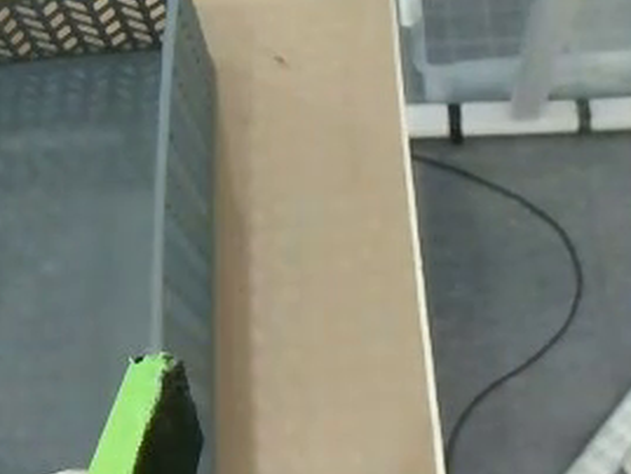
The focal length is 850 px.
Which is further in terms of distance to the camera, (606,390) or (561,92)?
(561,92)

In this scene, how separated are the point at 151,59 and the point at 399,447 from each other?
278 mm

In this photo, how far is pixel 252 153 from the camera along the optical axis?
0.501m

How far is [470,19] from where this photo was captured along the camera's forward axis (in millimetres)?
1481

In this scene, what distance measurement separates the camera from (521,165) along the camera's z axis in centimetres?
140.4

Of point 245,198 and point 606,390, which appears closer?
point 245,198

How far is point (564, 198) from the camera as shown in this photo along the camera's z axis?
1378mm

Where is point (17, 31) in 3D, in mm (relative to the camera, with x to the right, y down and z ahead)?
(-192, -123, 507)

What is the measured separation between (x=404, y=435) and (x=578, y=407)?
3.028ft

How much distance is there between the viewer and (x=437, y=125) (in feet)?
4.672

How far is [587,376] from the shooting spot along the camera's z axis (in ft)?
4.223

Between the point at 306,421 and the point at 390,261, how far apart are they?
99 millimetres

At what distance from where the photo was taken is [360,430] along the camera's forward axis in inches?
17.52

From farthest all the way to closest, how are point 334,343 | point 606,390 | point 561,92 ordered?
point 561,92
point 606,390
point 334,343

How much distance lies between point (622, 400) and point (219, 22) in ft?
3.265

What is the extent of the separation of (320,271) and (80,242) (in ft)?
0.473

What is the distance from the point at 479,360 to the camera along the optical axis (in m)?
1.318

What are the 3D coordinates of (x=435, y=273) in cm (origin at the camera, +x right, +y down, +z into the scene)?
(19.1, 6.0, 136.8)

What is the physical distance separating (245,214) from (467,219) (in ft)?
3.093

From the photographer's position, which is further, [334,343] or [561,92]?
[561,92]

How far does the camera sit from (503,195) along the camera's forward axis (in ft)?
4.572

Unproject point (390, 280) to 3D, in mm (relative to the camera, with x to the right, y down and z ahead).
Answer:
(41, 24, 468)

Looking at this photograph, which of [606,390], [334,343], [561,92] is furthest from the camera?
[561,92]
